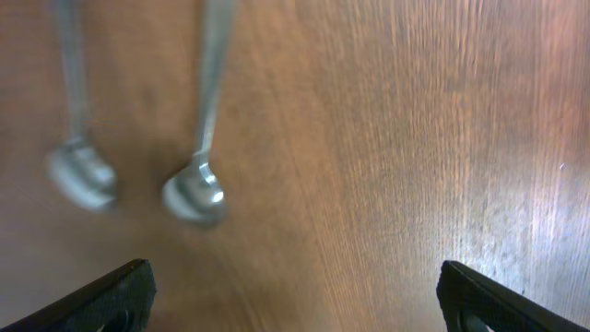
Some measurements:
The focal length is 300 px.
(1) distance camera point (22, 270)
Solution: Roughly 10.2 inches.
(2) If I'm looking through this camera, how far away is point (342, 218)?
Solution: Estimated at 8.6 inches.
(3) So which is further, point (445, 184) or point (317, 85)?
Solution: My answer is point (445, 184).
(4) I want to know how far point (206, 22) is from the camera.
Solution: Approximately 6.3 inches.
(5) At what distance from the camera does point (525, 63) appear?
Solution: Approximately 6.4 inches.
